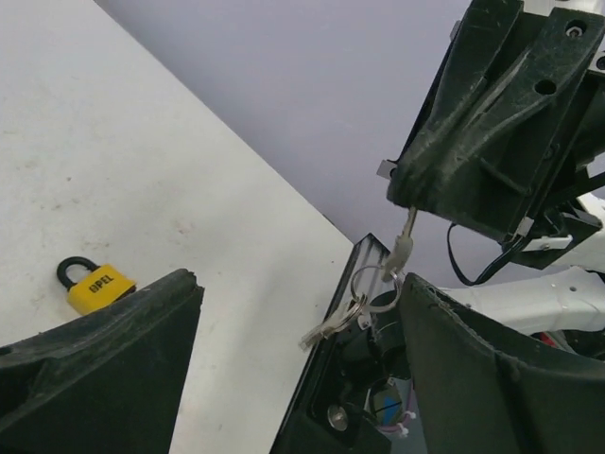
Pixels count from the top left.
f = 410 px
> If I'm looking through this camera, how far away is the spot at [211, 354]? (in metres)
Roughly 0.420 metres
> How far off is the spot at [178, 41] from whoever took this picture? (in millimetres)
Roughly 717 millimetres
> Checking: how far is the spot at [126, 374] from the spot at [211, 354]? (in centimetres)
Roughly 34.6 centimetres
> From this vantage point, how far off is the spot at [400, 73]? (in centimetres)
Roughly 63.4 centimetres
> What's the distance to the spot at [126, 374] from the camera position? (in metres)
Roughly 0.093 metres
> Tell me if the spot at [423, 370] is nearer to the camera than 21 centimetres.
Yep
